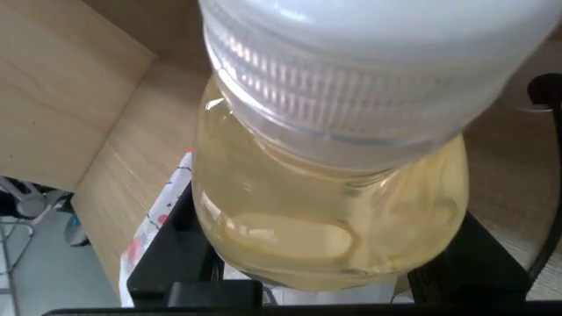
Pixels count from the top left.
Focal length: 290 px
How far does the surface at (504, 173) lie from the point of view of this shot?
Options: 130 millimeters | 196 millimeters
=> 196 millimeters
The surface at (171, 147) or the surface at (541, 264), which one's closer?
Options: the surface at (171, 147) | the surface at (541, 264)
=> the surface at (541, 264)
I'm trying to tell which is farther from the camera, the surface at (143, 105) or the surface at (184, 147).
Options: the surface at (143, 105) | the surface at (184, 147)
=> the surface at (143, 105)
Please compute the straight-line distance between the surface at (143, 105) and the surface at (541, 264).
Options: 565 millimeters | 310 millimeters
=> 565 millimeters
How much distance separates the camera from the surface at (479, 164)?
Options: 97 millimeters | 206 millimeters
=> 206 millimeters
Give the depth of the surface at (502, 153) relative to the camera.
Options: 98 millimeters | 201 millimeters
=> 201 millimeters
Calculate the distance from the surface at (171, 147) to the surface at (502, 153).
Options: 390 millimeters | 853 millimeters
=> 390 millimeters
